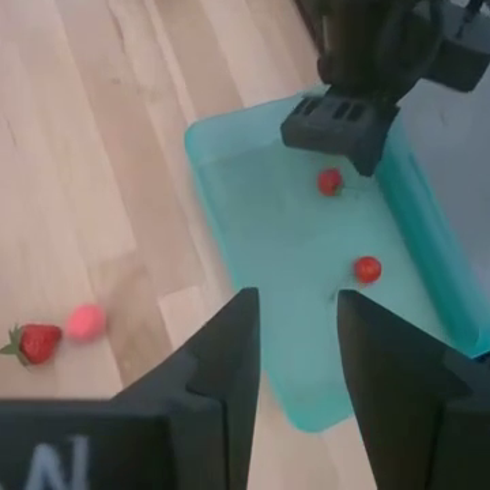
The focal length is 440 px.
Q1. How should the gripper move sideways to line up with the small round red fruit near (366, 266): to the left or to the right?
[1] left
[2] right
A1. [2] right

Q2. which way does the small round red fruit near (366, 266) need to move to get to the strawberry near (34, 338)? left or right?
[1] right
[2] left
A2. [2] left

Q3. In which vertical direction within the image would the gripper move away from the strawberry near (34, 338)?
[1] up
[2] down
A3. [1] up

